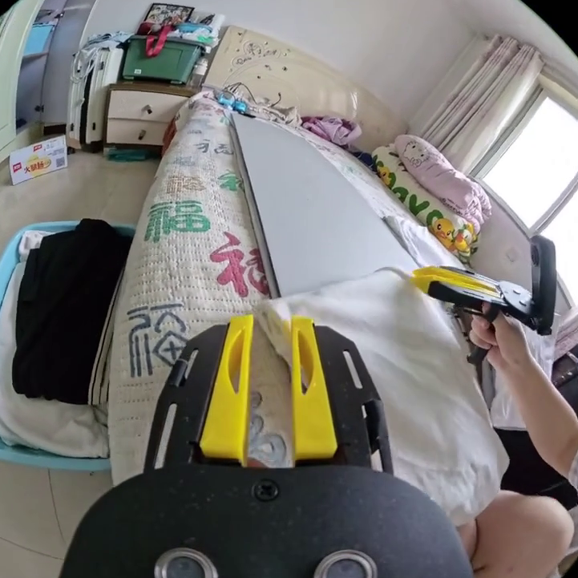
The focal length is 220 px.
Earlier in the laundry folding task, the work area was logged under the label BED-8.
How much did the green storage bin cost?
I can't tell its price from the photo.
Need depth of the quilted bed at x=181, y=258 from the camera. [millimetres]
244
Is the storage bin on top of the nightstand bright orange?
No, it's green.
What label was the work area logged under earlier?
The work area was logged under the label BED-8.
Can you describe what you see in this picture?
A bedroom with a bed holding a long grey board and a white cloth, a blue basket of clothes beside it, and black and yellow grippers in the foreground, one of them held by a person.
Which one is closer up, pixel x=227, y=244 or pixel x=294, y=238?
pixel x=227, y=244
